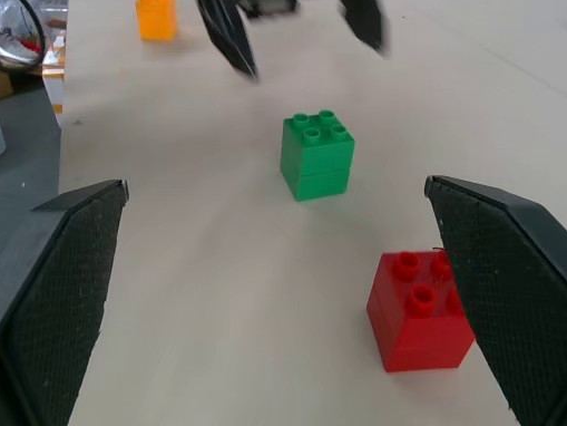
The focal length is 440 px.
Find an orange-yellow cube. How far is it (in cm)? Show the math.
Location: (155, 13)
Edges: (137, 17), (176, 12)
Span in pixels = √((176 − 137)² + (17 − 12)²) = 39 px
Real span ≈ 3.7 cm
Depth = focal length × real span ÷ span in pixels = 440 × 3.7 ÷ 39 = 41.7 cm
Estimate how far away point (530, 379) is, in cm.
6.8
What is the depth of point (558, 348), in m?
0.06
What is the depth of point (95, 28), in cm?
43.9
